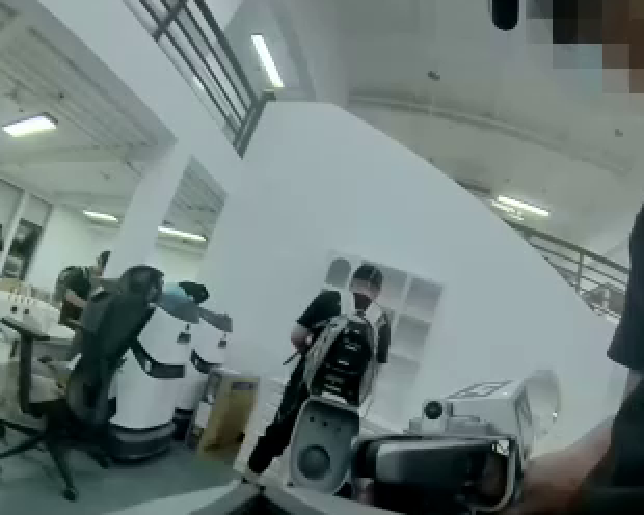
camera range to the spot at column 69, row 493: 81.9 cm.
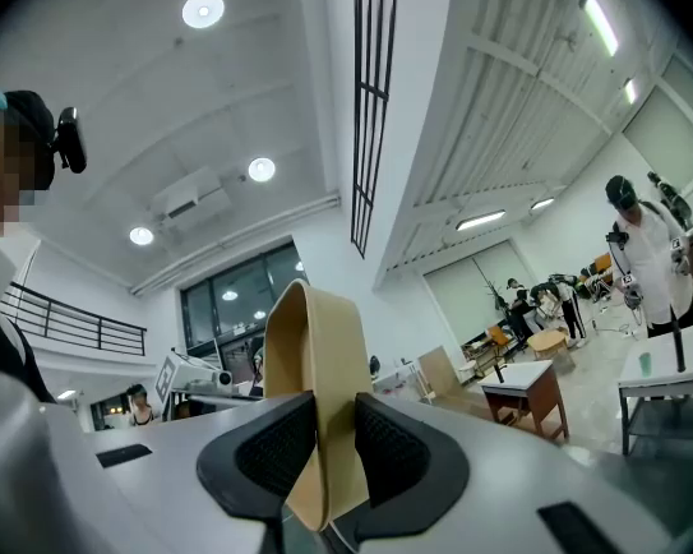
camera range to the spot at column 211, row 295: 423.6 cm.
